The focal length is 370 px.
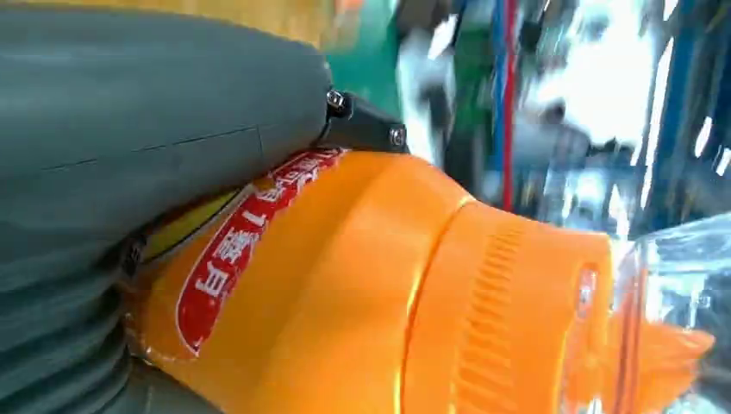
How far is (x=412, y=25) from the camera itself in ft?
2.61
